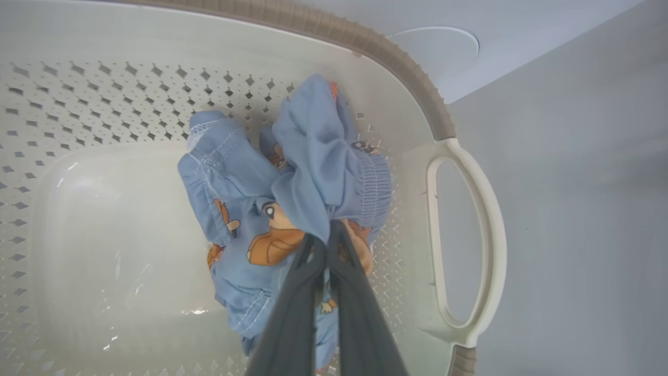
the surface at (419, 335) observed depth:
136 mm
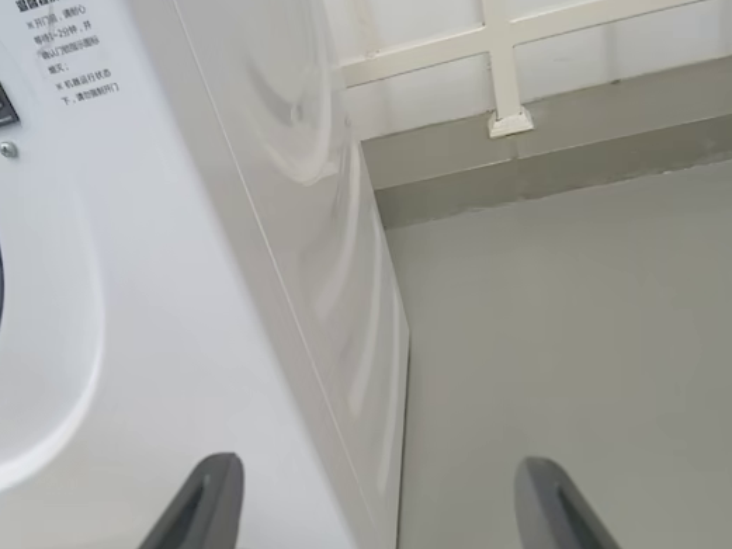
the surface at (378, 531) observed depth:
529 mm
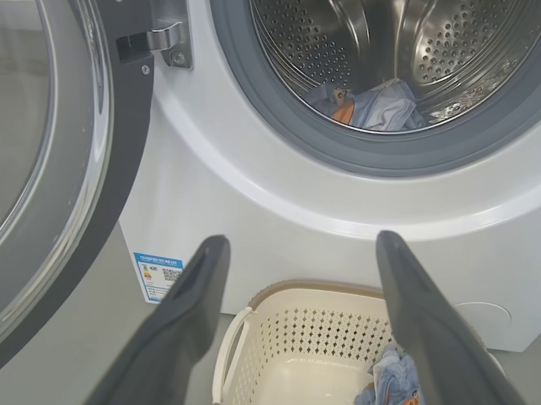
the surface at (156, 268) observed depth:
525 mm
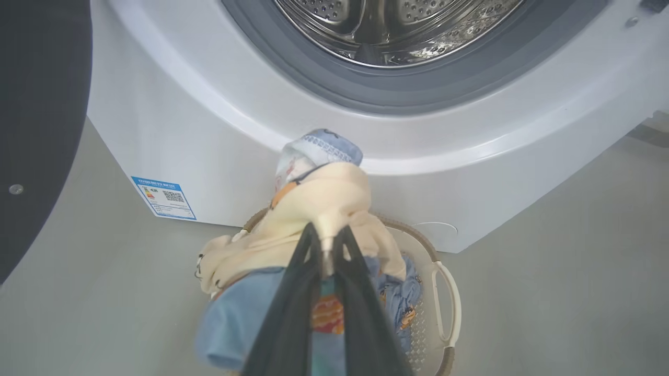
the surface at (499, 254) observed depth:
559 mm
